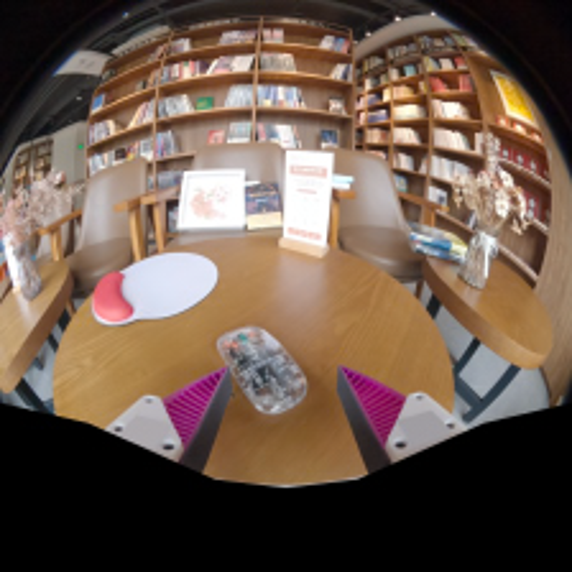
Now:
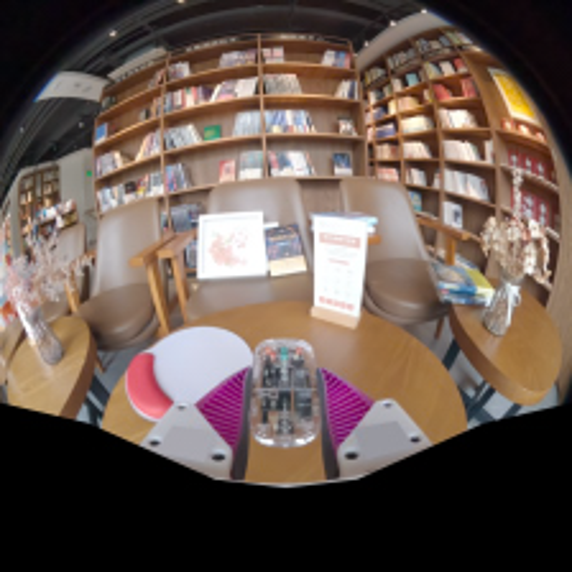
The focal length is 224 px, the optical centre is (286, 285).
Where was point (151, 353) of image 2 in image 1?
[122, 273]
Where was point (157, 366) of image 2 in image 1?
[125, 284]
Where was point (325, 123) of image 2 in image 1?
[316, 101]
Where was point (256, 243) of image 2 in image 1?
[236, 199]
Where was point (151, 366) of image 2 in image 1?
[120, 283]
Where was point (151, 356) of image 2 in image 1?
[122, 275]
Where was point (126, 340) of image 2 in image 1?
hidden
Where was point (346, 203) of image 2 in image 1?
hidden
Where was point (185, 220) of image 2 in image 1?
[170, 184]
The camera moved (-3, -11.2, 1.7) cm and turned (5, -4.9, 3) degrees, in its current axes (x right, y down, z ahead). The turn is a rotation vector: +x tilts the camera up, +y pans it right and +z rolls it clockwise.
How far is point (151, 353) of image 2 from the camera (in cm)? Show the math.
In image 1: (122, 273)
Lens distortion: too large to triangulate
Depth by eye ≈ 37.9 cm
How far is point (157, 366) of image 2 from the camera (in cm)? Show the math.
In image 1: (125, 284)
Lens distortion: too large to triangulate
Depth by eye ≈ 35.6 cm
